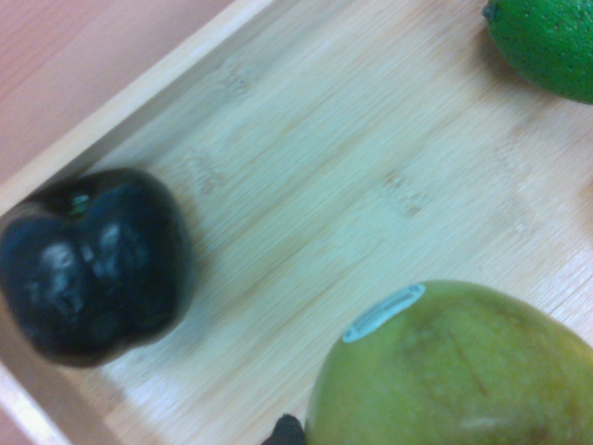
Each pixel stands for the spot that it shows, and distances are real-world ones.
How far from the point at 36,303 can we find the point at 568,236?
0.662 feet

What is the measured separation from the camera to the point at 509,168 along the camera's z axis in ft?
0.794

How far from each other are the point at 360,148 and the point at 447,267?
59 millimetres

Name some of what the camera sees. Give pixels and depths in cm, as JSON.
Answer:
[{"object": "black fruit", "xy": [89, 265], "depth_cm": 17.8}]

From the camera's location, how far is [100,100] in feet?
0.723

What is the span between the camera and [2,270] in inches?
7.18

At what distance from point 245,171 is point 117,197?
5.7 centimetres

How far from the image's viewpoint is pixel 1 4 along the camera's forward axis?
215 mm

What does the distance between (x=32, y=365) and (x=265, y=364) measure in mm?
82

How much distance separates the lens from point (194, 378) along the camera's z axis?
0.226 meters

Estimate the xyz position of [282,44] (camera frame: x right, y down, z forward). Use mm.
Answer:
(-5, -69, 230)

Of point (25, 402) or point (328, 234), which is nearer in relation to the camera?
point (25, 402)

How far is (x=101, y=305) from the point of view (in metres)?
0.181

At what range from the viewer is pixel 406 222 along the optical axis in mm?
237

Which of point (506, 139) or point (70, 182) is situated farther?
point (506, 139)

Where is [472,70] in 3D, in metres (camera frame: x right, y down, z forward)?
(0.071, -0.062, 0.240)

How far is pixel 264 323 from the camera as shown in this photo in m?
0.229
